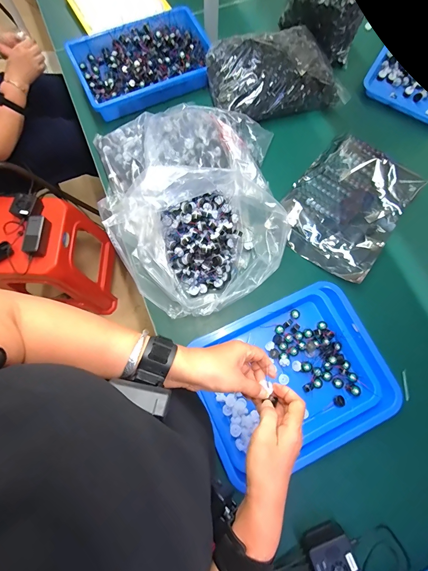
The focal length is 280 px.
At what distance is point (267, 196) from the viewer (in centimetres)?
62.1

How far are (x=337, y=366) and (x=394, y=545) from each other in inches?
12.79

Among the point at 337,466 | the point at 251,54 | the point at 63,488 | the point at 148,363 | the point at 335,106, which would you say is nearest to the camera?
the point at 63,488

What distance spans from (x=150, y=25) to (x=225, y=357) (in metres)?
0.954

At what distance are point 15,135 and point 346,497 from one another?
52.39 inches

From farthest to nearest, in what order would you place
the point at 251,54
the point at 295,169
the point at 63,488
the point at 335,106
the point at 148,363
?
the point at 295,169
the point at 335,106
the point at 251,54
the point at 148,363
the point at 63,488

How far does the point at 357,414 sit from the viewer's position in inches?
21.45

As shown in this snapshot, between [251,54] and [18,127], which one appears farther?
[18,127]

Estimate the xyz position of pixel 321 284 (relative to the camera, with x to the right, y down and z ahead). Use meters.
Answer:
(0.236, -0.003, 0.607)

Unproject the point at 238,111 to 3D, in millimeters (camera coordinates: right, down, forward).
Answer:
(62, -448, 709)

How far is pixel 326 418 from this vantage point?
55.0cm

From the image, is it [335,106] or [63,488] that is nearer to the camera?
[63,488]

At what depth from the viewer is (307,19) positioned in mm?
761

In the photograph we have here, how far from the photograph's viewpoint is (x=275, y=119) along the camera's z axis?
77.6cm

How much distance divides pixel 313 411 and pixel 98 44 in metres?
1.108

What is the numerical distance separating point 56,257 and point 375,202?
970mm

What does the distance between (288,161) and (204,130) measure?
0.343 meters

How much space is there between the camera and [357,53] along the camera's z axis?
0.876m

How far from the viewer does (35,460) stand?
0.519 ft

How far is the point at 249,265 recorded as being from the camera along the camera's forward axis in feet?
2.051

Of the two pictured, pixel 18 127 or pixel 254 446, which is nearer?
pixel 254 446

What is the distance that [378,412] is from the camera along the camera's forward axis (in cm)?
55.2

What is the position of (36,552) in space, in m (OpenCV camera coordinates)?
(-0.094, 0.141, 0.145)
